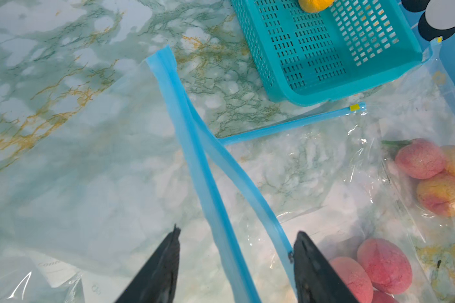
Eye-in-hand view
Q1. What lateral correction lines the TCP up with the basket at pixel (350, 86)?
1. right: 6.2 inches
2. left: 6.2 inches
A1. 1.

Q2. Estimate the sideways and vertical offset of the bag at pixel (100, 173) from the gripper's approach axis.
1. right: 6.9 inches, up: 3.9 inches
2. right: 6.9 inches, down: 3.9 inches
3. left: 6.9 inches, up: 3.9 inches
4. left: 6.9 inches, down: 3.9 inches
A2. 4.

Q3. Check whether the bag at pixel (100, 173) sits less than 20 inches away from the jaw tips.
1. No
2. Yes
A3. 2.

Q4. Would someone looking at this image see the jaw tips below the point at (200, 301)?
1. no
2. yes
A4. 1.

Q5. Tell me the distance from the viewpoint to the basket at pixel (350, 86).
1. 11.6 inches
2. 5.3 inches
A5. 1.

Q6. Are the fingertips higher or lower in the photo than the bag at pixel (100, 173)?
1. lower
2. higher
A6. 1.

